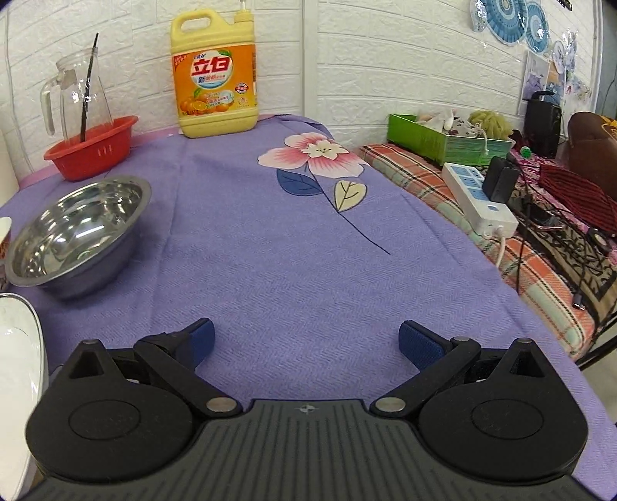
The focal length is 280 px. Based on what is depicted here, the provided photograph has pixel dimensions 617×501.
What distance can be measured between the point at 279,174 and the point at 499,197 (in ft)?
1.14

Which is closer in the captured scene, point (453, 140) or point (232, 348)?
point (232, 348)

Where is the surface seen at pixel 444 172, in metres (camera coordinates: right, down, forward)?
(0.254, -0.148, 0.483)

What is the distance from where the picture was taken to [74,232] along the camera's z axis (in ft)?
0.64

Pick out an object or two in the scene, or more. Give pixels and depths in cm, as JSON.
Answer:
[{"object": "red basket", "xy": [90, 147], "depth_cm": 31.4}]

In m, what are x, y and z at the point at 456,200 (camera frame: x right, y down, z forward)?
(0.249, -0.086, 0.436)

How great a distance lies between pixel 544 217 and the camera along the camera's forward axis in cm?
40.8

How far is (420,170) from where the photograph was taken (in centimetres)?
51.9

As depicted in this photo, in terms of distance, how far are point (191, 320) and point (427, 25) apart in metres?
0.80

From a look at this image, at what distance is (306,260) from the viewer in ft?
0.65

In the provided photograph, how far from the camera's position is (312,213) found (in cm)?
24.1

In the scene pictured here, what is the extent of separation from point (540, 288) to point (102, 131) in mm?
682

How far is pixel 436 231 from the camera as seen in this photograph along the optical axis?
219mm

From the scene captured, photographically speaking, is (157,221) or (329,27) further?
(329,27)

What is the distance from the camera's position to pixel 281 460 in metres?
0.04

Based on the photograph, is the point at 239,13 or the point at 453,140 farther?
the point at 453,140

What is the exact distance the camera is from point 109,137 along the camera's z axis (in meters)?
0.33

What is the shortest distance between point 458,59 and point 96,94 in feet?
2.83
